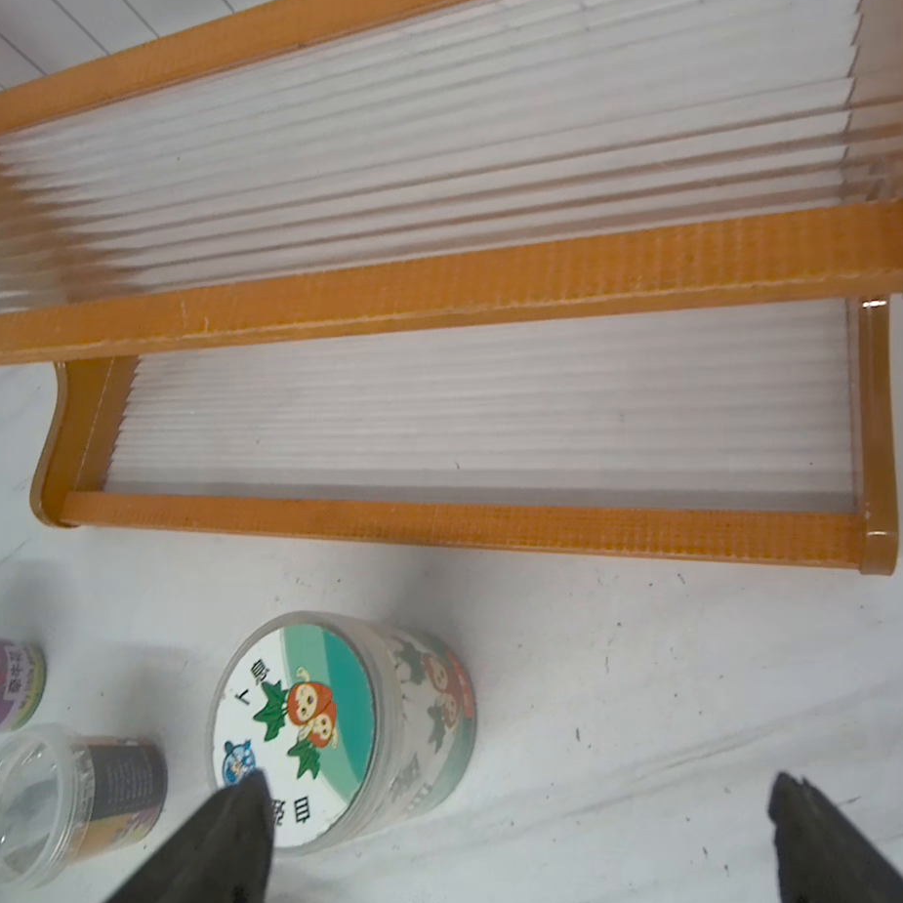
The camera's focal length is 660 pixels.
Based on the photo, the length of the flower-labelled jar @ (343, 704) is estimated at 11.3 centimeters.
